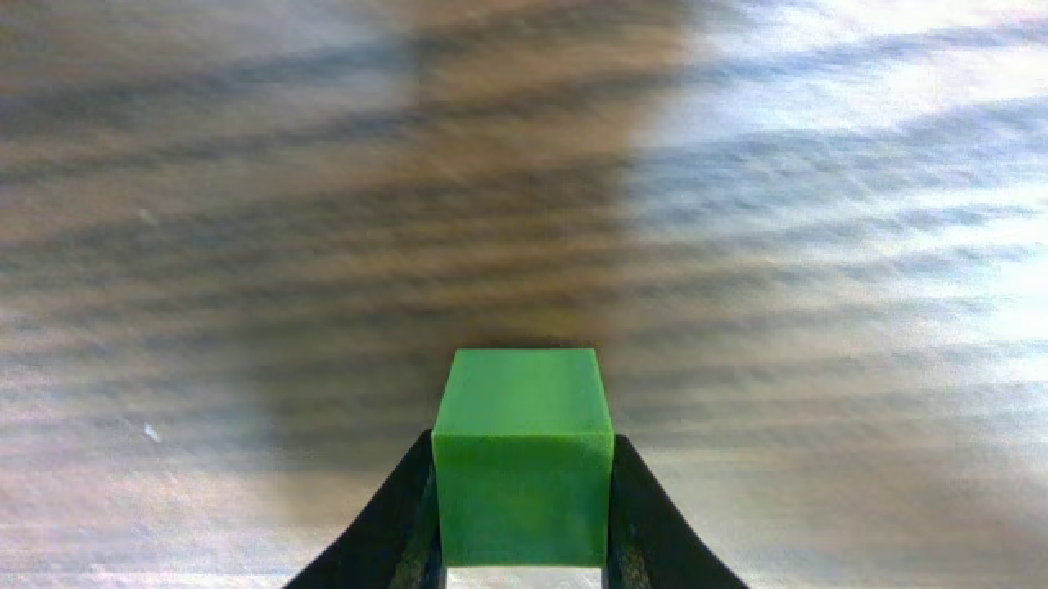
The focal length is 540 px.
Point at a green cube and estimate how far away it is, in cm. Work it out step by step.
Pixel: (521, 432)
Edge pixels: (434, 457), (611, 457)
Apparent span = 611 - 434 = 177 px
Physical span ~ 2.6 cm
Depth = focal length * physical span / apparent span = 540 * 2.6 / 177 = 7.9 cm
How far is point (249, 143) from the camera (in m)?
0.086
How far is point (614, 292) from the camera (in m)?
0.096
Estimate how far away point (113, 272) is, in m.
0.094
